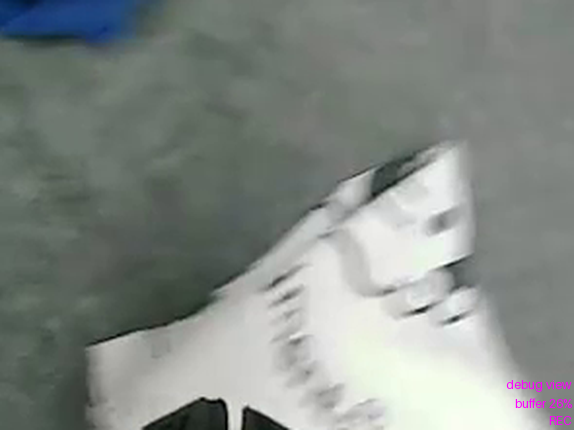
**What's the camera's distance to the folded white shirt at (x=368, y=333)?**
approx. 32.5 cm

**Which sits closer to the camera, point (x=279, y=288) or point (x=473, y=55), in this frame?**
point (x=279, y=288)

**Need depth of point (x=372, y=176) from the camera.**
approx. 32.4 cm

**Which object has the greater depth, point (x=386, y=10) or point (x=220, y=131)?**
point (x=386, y=10)

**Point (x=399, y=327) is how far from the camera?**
approx. 33.8 cm

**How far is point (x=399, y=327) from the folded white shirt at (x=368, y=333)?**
approx. 1.9 cm

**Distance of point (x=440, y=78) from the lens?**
approx. 36.3 cm

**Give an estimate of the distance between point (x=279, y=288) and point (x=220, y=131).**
approx. 5.7 cm

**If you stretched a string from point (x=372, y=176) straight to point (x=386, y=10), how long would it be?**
approx. 6.5 cm

